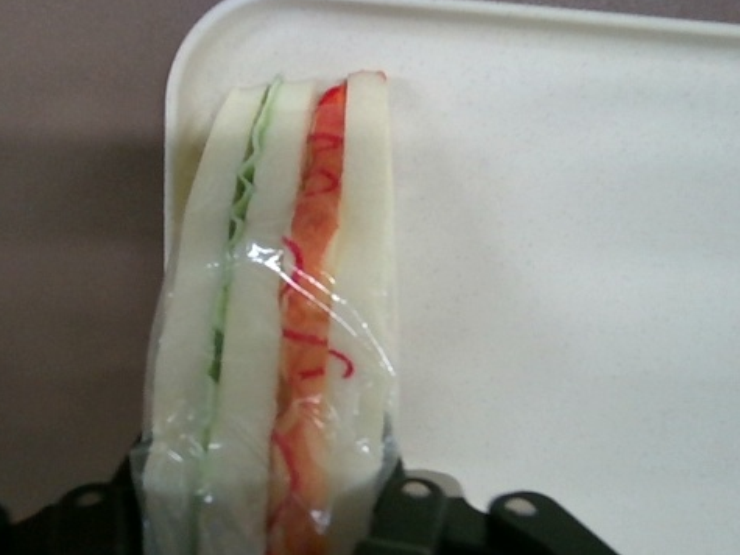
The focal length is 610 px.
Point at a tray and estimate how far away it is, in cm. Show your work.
Pixel: (619, 181)
Edges: (489, 497), (533, 8)
Apparent span = sqrt((533 - 489)^2 + (497 - 8)^2) = 491 px
Actual span ≈ 16.1 cm
Depth = focal length * actual span / apparent span = 610 * 16.1 / 491 = 20.0 cm
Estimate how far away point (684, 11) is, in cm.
17.4
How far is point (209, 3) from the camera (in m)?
0.175
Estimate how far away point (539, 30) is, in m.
0.175
